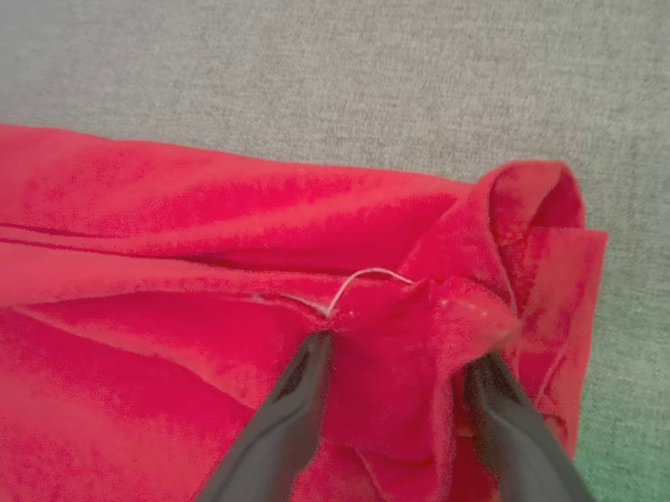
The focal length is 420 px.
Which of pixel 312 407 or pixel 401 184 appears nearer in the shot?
pixel 312 407

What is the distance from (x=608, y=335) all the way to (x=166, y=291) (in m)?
0.126

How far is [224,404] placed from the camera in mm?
125

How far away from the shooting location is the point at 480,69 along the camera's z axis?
13.6cm

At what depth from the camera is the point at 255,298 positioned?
0.122 m

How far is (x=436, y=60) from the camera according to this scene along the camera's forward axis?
0.143 m

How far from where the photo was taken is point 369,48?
0.153 metres

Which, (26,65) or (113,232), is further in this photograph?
(26,65)

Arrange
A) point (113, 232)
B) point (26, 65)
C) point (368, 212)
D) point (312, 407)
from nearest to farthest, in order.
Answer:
point (312, 407) < point (368, 212) < point (113, 232) < point (26, 65)

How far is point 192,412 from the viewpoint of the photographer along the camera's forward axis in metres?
0.127

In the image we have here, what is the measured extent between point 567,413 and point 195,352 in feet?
0.332

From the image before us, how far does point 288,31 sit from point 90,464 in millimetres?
163

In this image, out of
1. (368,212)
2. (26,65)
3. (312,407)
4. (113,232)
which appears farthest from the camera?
(26,65)

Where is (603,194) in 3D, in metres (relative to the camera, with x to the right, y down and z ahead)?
(0.076, -0.016, 0.111)

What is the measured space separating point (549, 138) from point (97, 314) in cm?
14.9

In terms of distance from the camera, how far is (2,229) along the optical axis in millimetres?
167

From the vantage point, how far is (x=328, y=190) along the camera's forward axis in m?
0.126

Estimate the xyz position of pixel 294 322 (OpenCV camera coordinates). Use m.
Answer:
(-0.011, 0.020, 0.118)

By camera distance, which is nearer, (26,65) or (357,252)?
(357,252)

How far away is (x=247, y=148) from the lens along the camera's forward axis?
0.152 meters

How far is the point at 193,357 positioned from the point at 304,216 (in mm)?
51

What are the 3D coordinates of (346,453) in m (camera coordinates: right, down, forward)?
(0.003, 0.054, 0.108)

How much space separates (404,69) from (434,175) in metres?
0.043
